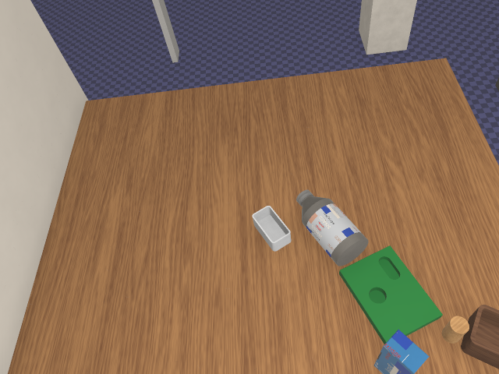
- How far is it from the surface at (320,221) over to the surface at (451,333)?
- ~0.25 metres.
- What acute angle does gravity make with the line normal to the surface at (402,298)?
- ~0 deg.
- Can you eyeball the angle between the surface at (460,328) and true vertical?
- ~89 deg.
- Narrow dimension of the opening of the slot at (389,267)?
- ~0.02 metres.
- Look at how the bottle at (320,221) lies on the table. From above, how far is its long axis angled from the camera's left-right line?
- ~59 deg.
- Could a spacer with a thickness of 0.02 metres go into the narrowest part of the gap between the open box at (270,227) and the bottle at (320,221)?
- Yes.
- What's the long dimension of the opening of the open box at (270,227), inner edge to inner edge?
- ~0.07 metres.
